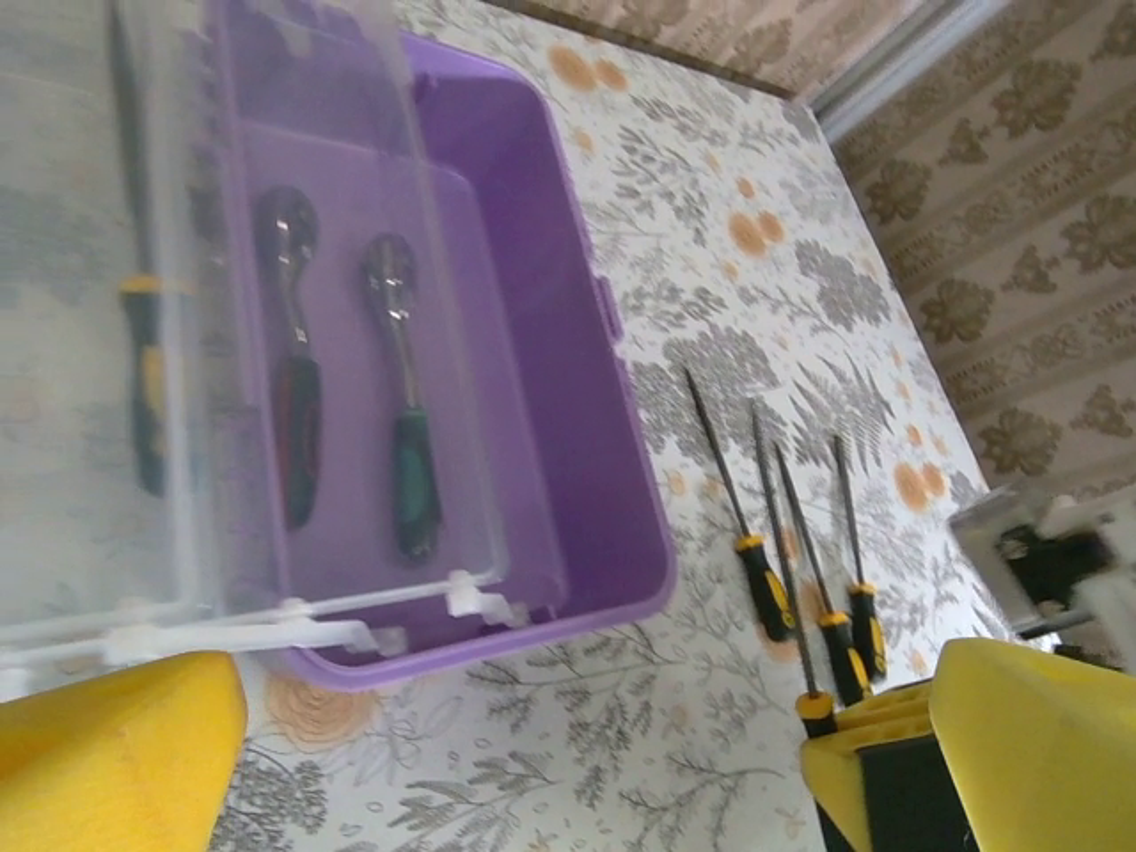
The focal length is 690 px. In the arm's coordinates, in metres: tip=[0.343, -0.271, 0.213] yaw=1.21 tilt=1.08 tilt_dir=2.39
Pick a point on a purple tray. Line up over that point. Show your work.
Purple tray: at (590, 549)
Going straight down, the gripper lands at: (263, 757)
Error right in the image ≈ 0.119 m
Error up in the image ≈ 0.088 m
Image right, in the arm's axes = (cos(yaw), sin(yaw)) = (cos(1.21), sin(1.21)) = (0.353, 0.936)
Image up, in the arm's axes = (-sin(yaw), cos(yaw)) = (-0.936, 0.353)
Move = error right · image right + error up · image up = 0.119 · (0.353, 0.936) + 0.088 · (-0.936, 0.353) = (-0.040, 0.142) m
Goal = tip + move = (0.343, -0.271) + (-0.040, 0.142) = (0.303, -0.129) m
Distance to move = √((-0.040)² + 0.142²) = 0.148 m
Lined up to begin with (within 0.02 m)? 0.148 ≥ 0.02, so no
